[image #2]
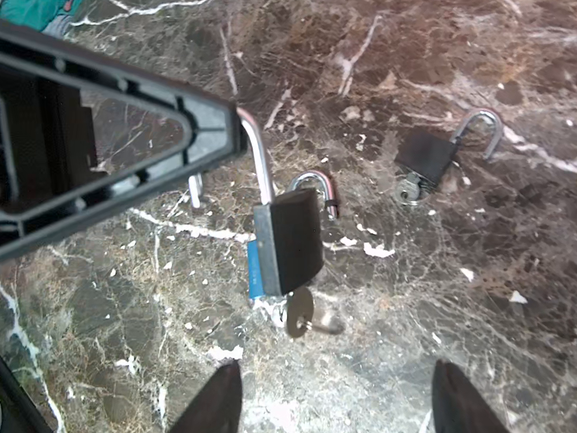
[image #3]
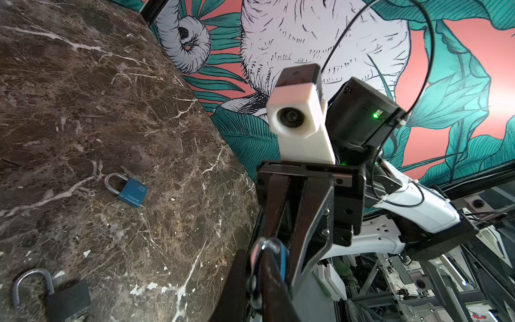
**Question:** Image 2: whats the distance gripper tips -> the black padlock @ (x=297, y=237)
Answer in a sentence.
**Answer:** The distance separating the black padlock @ (x=297, y=237) from the fingertips is 4.0 centimetres.

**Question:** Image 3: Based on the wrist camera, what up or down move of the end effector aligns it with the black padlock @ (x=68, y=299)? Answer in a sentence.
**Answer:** To bring the jaws onto the black padlock @ (x=68, y=299) vertically in the wrist view, the gripper should travel 13.0 centimetres down.

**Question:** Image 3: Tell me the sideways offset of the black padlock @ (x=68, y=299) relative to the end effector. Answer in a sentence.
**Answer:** Measured sideways from the fingers, the position of the black padlock @ (x=68, y=299) is 19.6 centimetres to the left.

